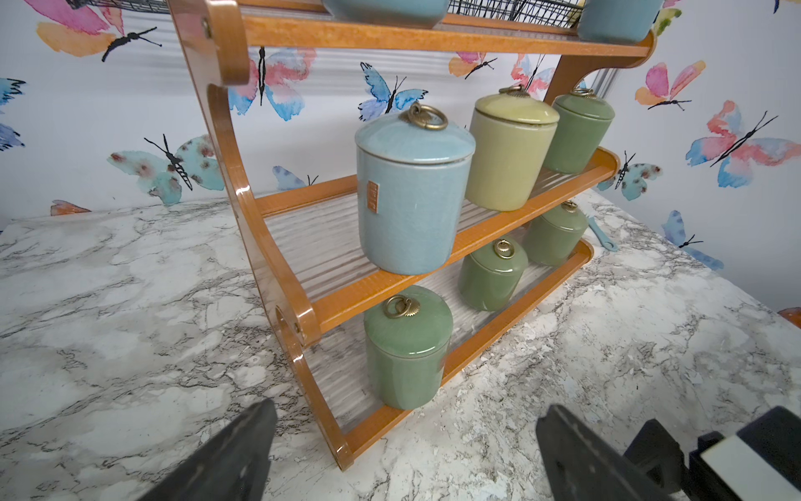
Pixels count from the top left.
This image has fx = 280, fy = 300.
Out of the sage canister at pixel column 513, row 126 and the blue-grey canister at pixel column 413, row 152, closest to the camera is the blue-grey canister.
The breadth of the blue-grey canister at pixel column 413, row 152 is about 70 millimeters.
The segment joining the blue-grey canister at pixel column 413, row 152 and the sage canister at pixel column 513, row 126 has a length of 134 millimeters.
